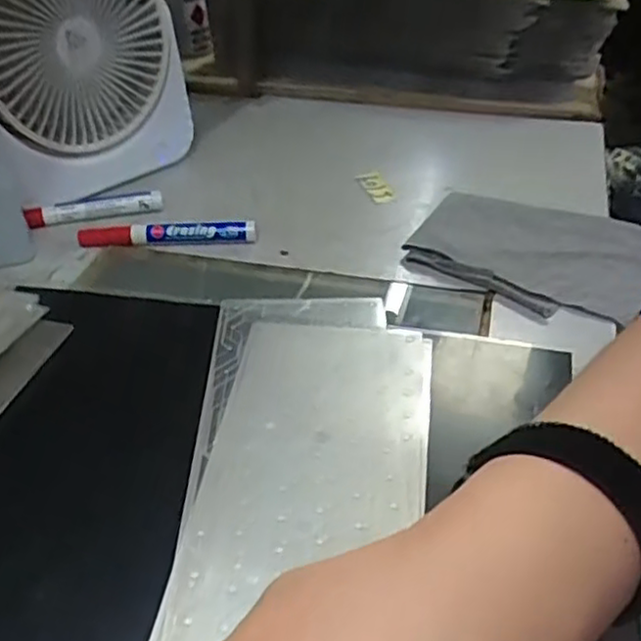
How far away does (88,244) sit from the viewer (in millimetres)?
563

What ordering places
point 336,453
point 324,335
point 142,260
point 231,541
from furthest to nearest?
point 142,260 > point 324,335 > point 336,453 > point 231,541

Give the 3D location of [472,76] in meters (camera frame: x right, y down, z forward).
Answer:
(0.173, -0.277, 0.819)

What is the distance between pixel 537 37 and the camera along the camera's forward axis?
31.64 inches

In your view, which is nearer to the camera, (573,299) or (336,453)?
(336,453)

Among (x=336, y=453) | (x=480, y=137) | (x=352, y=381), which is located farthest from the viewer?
(x=480, y=137)

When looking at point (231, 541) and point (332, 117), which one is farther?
point (332, 117)

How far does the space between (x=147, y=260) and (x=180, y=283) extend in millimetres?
54

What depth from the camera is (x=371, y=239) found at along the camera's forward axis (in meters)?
0.579

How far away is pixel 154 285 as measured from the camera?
50.8 cm

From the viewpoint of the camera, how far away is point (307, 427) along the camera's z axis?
0.384 meters

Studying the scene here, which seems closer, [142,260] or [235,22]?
[142,260]

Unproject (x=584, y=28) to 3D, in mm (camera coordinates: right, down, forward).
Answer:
(296, -325, 810)

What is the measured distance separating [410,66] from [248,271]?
0.434m

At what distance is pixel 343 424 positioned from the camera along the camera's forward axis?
1.260 feet

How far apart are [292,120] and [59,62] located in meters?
0.294

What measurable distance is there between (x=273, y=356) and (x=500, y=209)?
26.1 centimetres

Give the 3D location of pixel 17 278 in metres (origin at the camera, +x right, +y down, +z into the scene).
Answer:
(-0.231, -0.031, 0.527)

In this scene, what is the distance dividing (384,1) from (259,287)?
1.478 feet

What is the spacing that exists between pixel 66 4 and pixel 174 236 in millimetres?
191

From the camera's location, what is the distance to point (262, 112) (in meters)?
0.803

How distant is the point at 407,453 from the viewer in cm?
36.3

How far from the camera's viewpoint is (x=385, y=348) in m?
0.444
